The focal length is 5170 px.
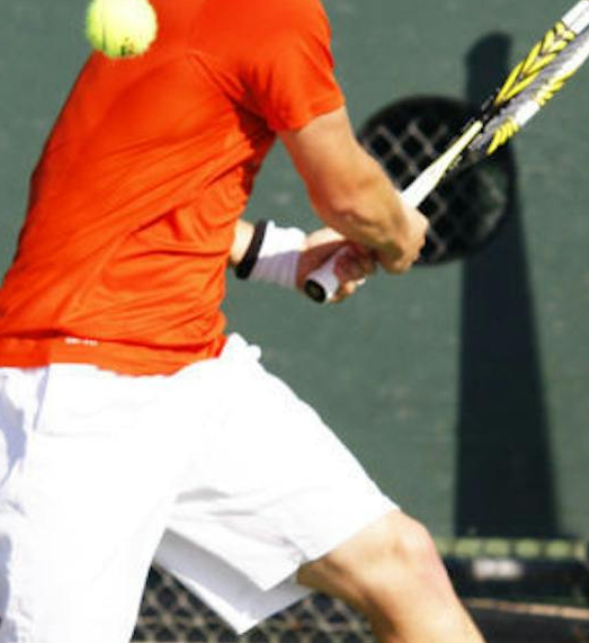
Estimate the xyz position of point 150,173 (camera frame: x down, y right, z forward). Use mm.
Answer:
(-199, -195, 6976)

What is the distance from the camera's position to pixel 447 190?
1320 cm

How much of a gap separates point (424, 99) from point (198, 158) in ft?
19.2

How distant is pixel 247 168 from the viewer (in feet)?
23.4

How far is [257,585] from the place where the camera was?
286 inches

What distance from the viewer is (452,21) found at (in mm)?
12748

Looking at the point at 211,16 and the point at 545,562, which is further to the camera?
the point at 545,562

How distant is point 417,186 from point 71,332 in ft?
3.71

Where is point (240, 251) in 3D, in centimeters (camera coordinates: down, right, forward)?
(-11, -8, 790)

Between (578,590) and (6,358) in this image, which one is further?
(578,590)

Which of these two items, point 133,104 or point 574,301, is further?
point 574,301

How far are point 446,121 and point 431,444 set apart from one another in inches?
33.4

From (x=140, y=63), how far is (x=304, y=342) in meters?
5.88

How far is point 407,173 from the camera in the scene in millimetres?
13205

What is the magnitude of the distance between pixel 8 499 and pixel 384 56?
593 centimetres

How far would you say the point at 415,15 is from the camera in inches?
502

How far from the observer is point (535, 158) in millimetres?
12741

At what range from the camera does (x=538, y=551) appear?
19.8 metres

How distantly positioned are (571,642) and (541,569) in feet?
0.69

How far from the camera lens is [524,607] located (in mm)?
13414

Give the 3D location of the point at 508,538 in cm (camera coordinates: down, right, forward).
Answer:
(54, 53, 1282)
